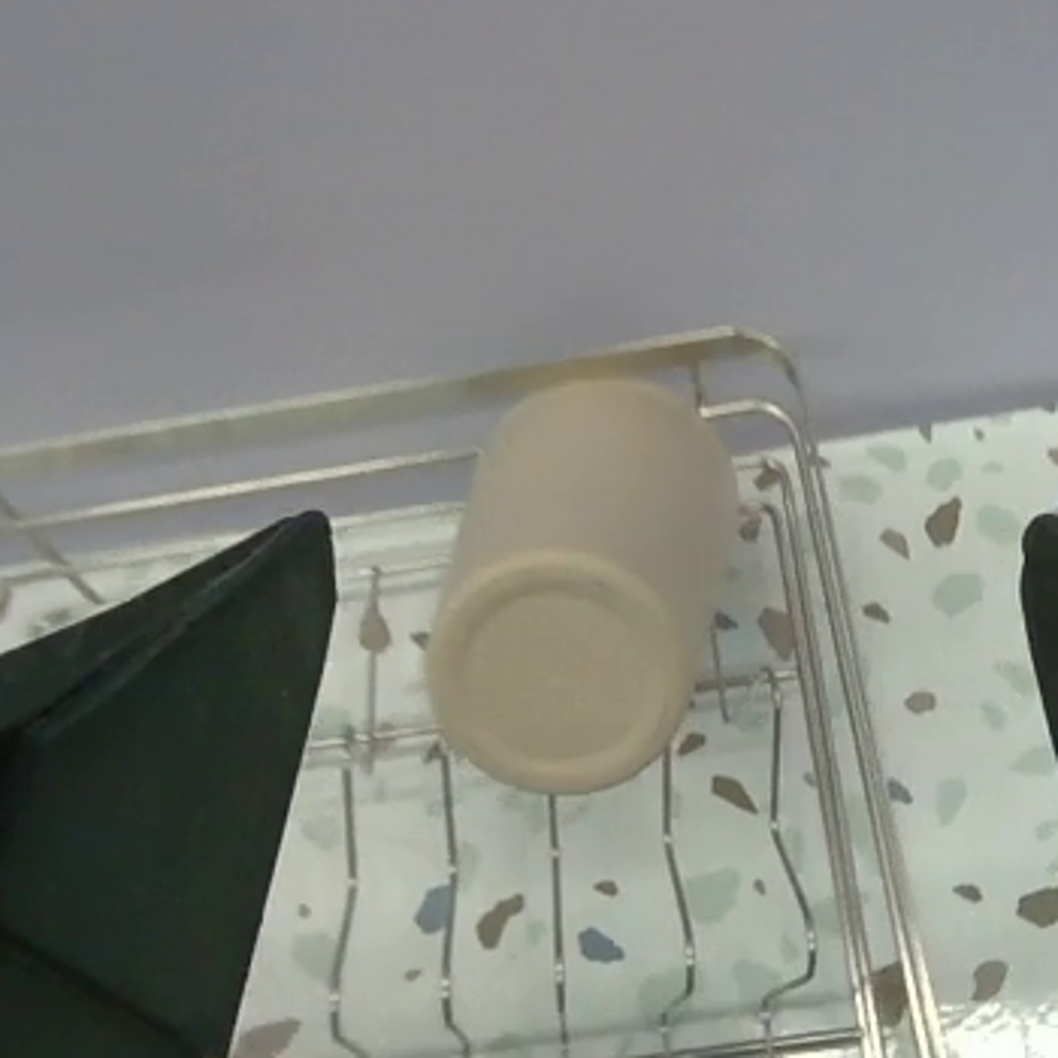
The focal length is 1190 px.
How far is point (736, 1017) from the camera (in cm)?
36.7
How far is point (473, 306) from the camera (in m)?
0.389
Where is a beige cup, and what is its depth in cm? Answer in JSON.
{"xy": [597, 527], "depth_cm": 27.6}
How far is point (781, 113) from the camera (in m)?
0.329
